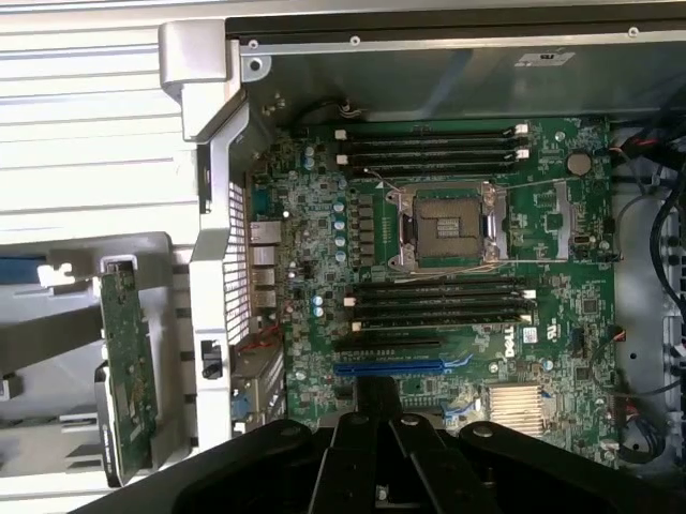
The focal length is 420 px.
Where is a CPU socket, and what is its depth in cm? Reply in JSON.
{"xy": [448, 220], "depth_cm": 35.4}
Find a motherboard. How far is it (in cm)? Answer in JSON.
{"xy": [434, 256], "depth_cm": 35.3}
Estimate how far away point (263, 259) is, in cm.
32.9
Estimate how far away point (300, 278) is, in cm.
35.5
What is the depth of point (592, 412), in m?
0.359
